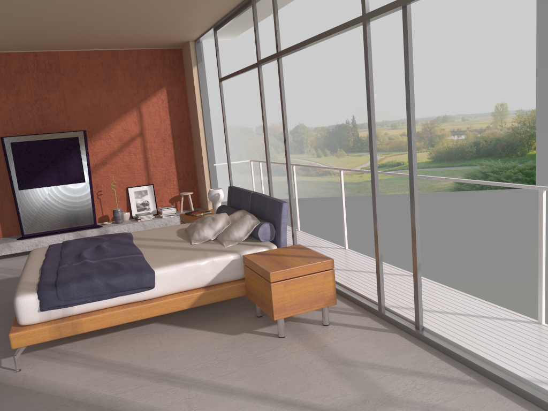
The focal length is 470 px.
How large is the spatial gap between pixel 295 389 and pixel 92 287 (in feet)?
5.99

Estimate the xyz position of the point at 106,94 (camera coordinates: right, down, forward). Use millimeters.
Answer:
(-2831, -1865, 8007)

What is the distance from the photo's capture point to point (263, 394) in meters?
3.00

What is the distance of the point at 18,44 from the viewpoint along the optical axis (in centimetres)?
697

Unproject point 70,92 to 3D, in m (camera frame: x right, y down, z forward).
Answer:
(-3.33, -1.85, 7.79)

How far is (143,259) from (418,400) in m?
2.63

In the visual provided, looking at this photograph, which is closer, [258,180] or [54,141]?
[54,141]

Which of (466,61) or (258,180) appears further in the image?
(258,180)

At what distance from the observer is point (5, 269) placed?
22.0ft

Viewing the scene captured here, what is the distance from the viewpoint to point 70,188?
7.55m

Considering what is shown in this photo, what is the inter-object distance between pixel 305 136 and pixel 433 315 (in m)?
21.5

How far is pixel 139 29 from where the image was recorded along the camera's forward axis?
263 inches

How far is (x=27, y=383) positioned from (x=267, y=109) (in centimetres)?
2262

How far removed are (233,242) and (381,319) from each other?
1543mm

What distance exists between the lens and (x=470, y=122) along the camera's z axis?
2243 centimetres

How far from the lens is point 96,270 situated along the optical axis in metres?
3.99

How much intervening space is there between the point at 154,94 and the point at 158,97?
0.29 feet

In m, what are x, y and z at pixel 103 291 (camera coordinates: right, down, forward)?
(-1.37, 0.69, 3.81)

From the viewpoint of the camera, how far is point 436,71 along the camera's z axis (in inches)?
883

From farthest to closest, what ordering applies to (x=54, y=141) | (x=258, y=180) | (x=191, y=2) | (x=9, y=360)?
1. (x=258, y=180)
2. (x=54, y=141)
3. (x=191, y=2)
4. (x=9, y=360)

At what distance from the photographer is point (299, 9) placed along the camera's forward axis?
23668 mm

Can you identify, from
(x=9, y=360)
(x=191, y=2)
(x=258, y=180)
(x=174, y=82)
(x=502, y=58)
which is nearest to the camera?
(x=9, y=360)

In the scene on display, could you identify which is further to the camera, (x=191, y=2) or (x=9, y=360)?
(x=191, y=2)
